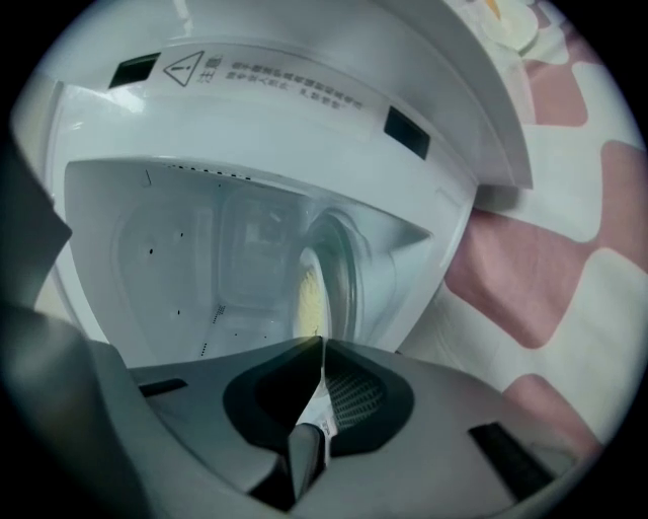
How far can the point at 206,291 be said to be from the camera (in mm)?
250

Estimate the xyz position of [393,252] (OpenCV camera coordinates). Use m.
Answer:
(0.048, -0.006, 0.095)

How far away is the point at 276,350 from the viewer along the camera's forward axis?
0.078 meters

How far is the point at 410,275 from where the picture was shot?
0.084 metres

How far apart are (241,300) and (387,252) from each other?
13.74 inches

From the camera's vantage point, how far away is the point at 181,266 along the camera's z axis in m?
0.169

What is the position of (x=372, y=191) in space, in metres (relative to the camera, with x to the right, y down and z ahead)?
(0.018, -0.025, 0.049)

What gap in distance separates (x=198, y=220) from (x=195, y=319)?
0.168 m

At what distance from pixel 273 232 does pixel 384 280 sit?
0.254 metres

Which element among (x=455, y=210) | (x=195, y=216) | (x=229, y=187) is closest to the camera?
(x=455, y=210)

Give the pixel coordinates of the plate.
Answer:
[307,295]

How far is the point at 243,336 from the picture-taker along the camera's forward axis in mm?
299

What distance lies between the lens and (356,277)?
12.5cm

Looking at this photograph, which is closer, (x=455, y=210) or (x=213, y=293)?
(x=455, y=210)

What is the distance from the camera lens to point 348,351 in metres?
0.083

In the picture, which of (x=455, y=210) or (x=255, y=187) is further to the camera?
(x=255, y=187)

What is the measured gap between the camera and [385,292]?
0.328ft

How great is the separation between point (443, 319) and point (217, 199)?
1.077ft
